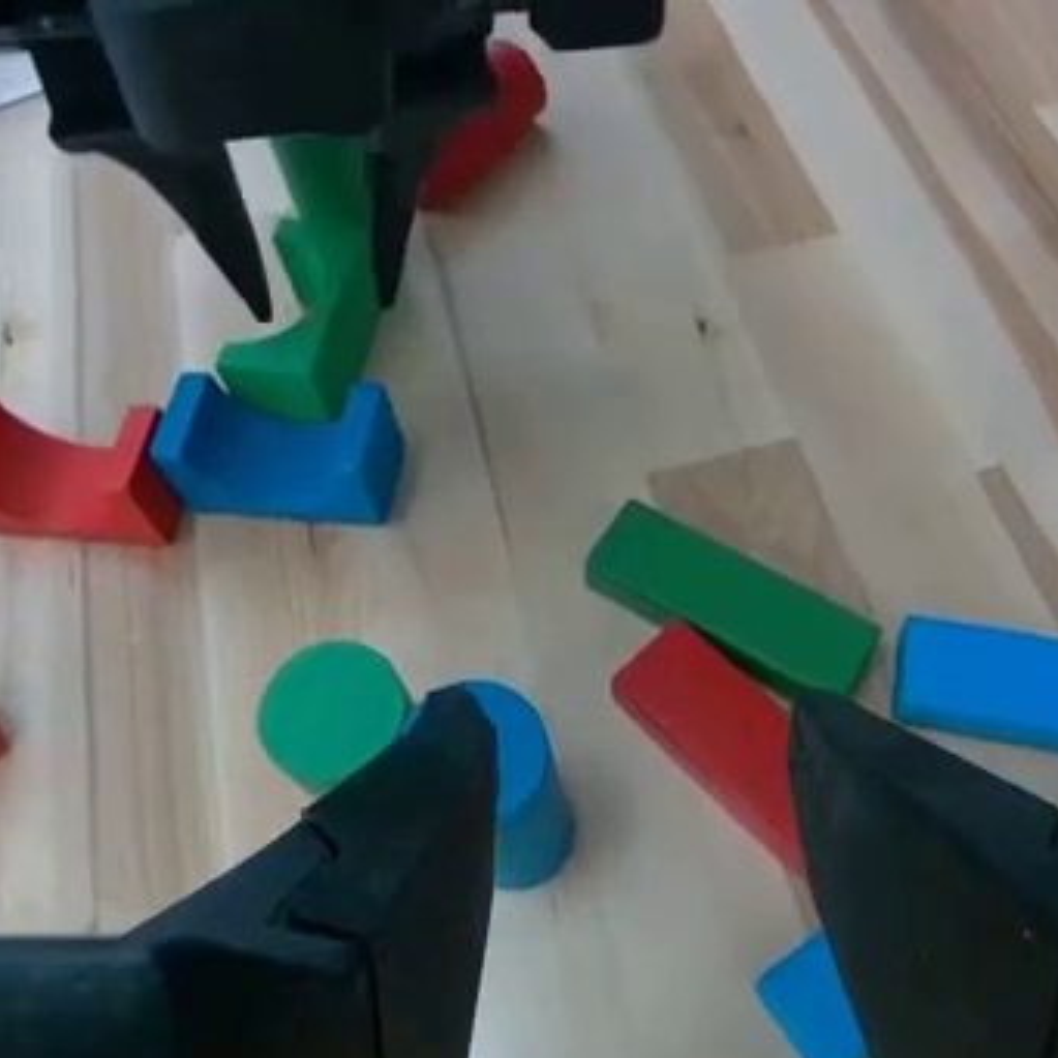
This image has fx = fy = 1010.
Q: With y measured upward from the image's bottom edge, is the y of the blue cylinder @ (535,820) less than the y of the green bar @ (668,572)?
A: yes
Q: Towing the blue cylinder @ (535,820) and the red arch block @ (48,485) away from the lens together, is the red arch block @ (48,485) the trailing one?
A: no
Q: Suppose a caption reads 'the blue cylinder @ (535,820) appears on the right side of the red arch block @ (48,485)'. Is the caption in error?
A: no
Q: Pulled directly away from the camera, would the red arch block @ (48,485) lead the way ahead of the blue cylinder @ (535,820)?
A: yes
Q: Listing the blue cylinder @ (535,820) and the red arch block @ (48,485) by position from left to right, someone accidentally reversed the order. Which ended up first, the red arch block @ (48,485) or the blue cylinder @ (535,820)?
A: the blue cylinder
